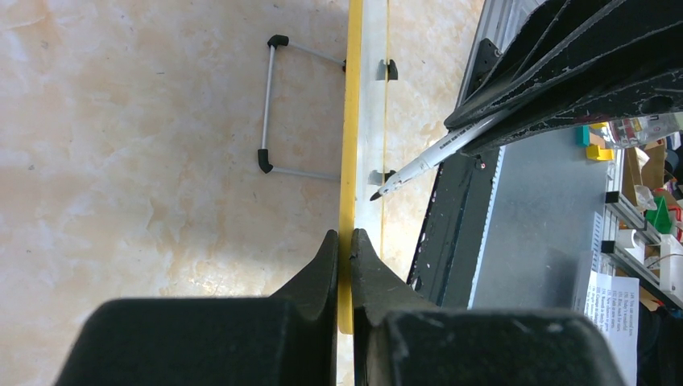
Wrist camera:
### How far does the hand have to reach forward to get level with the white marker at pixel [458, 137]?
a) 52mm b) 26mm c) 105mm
a)

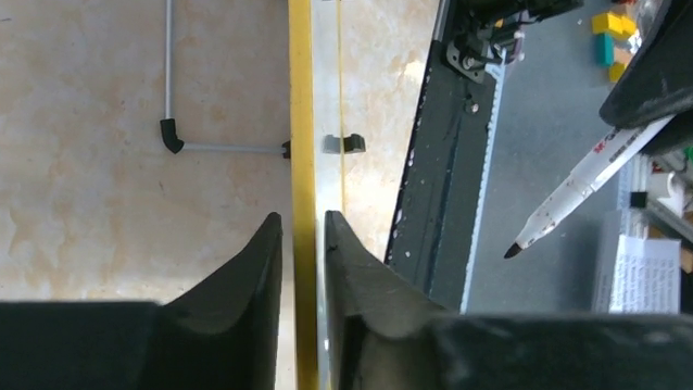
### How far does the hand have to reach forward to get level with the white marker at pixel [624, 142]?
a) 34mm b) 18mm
b)

